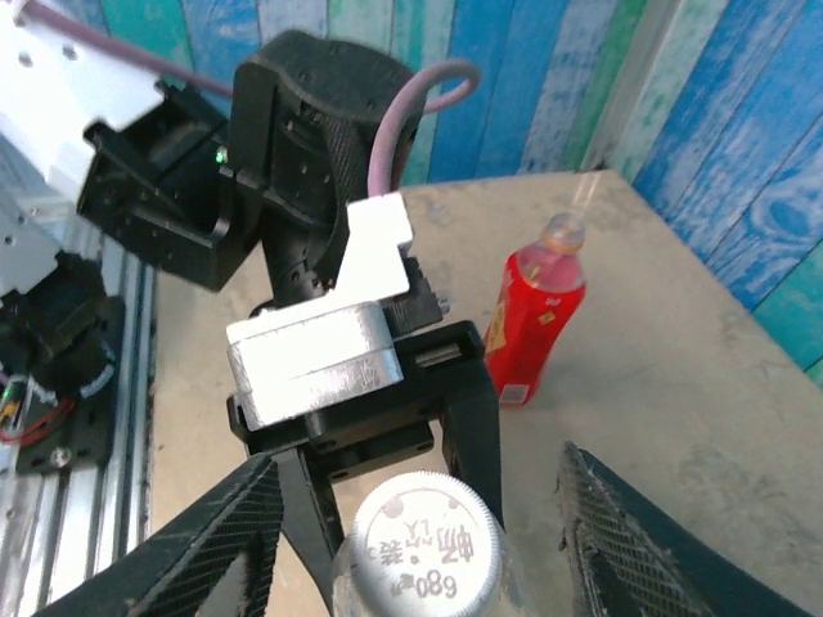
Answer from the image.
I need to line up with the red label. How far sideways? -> 0.09 m to the right
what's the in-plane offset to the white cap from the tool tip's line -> 0.00 m to the right, 0.01 m down
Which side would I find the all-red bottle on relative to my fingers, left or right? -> right
